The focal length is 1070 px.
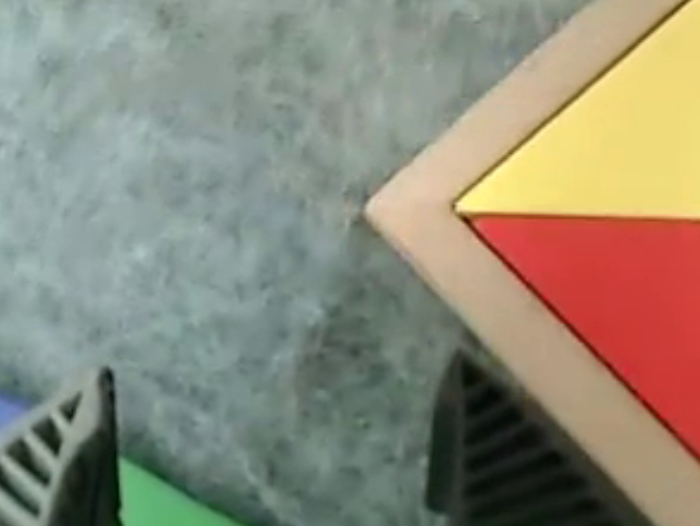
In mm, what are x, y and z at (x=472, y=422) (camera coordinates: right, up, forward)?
(13, -17, 118)

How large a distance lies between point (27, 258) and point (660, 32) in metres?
0.11

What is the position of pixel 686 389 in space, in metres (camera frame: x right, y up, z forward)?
(0.048, -0.018, 0.161)

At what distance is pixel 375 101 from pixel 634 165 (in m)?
0.04

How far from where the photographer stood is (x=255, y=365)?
169mm

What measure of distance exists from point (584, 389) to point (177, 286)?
0.212 feet

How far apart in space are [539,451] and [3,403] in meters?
0.09

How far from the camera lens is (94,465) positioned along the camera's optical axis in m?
0.11

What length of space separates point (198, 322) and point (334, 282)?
0.02m

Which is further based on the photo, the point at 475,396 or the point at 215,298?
the point at 215,298

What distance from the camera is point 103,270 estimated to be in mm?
176

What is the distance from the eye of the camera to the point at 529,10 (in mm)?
178

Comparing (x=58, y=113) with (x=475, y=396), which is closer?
(x=475, y=396)

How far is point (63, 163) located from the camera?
7.13 inches

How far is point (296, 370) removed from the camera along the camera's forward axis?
169mm

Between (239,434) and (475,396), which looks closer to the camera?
(475,396)

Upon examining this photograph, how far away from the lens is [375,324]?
0.17 m

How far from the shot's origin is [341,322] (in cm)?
17.0

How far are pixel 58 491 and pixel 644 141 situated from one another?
107 mm

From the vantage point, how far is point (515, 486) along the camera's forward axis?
0.11 m

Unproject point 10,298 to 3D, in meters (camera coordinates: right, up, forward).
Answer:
(-0.057, -0.006, 0.176)
